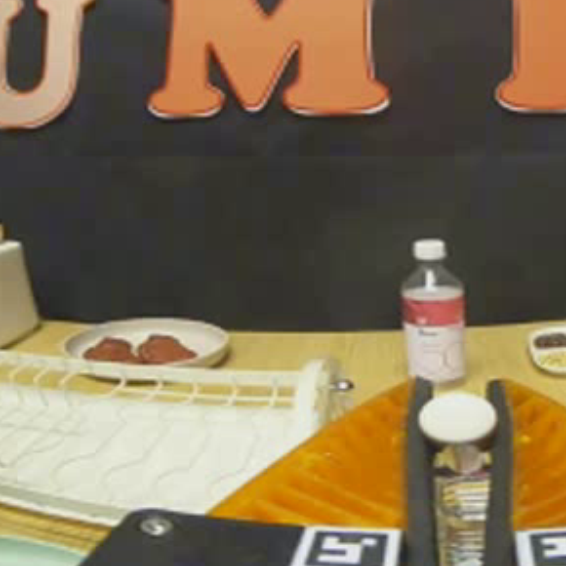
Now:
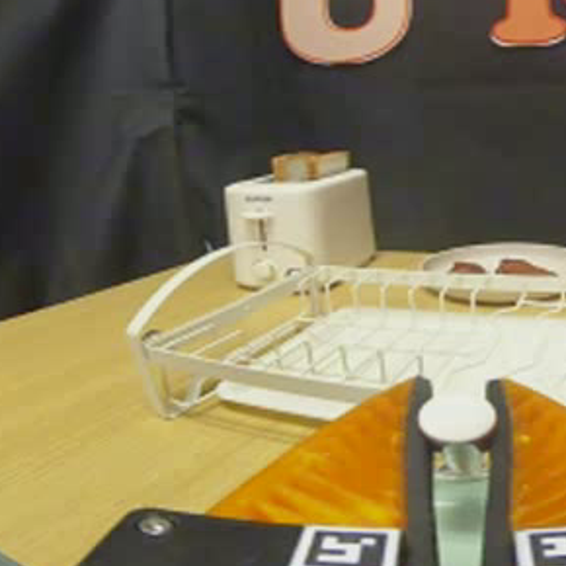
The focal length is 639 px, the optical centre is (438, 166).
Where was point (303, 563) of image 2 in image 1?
on the gripper
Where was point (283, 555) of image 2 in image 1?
on the gripper
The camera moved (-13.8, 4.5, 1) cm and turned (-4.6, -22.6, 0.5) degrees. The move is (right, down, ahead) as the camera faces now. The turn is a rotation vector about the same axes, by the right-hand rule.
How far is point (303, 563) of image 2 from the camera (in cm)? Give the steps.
Match in image 1: it moves with the camera, so can't triangulate
Depth ~ 6.3 cm
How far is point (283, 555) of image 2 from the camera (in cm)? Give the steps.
Match in image 1: it moves with the camera, so can't triangulate
Depth ~ 6.5 cm
